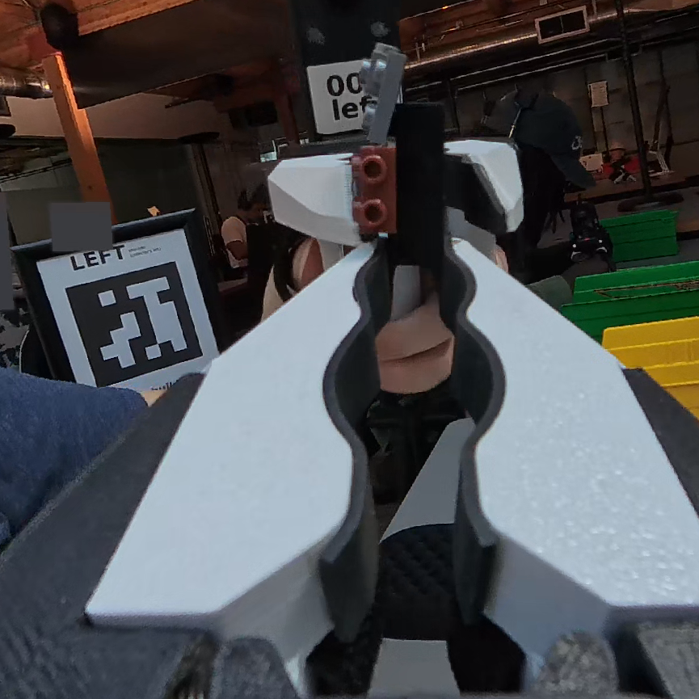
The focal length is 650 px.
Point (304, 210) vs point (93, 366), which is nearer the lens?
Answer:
point (304, 210)
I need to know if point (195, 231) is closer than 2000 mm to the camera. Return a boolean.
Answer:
true
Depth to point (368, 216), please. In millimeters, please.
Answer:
127
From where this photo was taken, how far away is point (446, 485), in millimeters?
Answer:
694
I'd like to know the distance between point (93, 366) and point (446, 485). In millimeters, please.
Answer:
563
